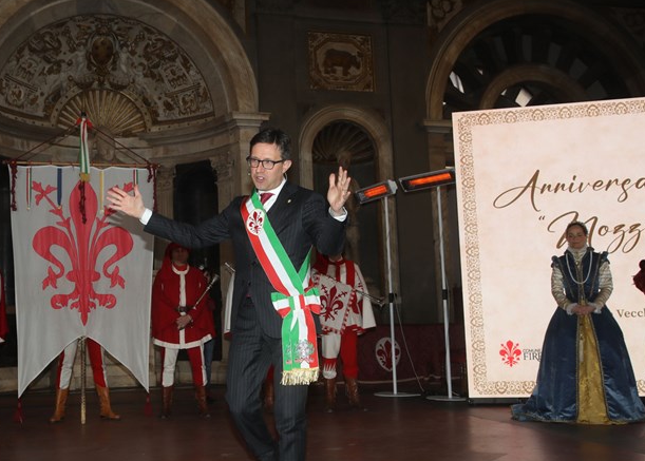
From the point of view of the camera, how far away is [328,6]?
12.4 metres

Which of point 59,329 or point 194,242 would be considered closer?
point 194,242

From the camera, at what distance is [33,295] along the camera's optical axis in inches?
302

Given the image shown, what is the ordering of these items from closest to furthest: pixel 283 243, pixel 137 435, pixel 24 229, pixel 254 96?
pixel 283 243 → pixel 137 435 → pixel 24 229 → pixel 254 96

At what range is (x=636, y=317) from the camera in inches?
303

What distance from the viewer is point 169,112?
41.1ft

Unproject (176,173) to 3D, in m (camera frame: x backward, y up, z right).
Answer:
(-12.56, 0.84, -2.14)

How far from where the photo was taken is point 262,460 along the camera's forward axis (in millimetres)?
3778

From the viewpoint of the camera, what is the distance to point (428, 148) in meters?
12.4

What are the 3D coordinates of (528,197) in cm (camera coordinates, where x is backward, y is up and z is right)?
(-798, 31, 195)

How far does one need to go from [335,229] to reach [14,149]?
9.19 meters

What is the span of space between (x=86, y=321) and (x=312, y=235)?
4.60 metres

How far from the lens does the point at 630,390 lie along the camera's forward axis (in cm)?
665

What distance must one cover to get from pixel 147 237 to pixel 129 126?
4870 mm

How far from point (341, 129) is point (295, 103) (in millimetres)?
983

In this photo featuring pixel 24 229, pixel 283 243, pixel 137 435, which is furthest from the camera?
pixel 24 229

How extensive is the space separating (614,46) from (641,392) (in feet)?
25.6

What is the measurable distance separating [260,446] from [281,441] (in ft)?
0.92

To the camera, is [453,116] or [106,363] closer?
[453,116]

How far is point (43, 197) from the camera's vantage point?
310 inches

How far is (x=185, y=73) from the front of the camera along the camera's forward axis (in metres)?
12.3

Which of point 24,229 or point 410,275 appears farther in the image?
point 410,275

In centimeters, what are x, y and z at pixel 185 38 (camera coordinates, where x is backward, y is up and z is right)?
(-1195, 267, -191)
